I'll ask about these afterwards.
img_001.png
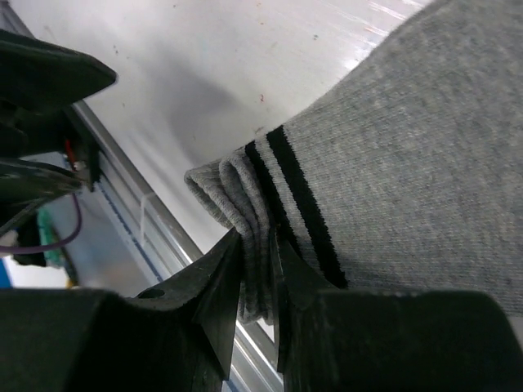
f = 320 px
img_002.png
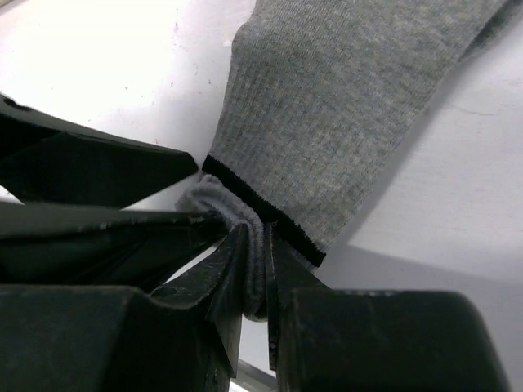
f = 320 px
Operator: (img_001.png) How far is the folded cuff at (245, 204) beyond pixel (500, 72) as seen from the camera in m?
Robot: 0.061 m
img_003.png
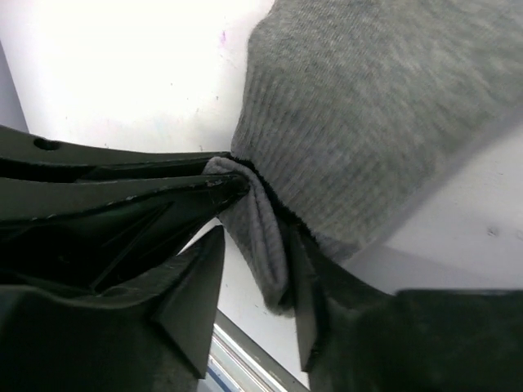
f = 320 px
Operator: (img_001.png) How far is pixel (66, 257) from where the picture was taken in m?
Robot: 0.704 m
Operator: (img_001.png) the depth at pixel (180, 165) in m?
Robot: 0.216 m
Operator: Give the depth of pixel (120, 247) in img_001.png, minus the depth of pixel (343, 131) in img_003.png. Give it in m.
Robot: 0.255 m
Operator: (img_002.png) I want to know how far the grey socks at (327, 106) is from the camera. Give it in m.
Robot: 0.124 m
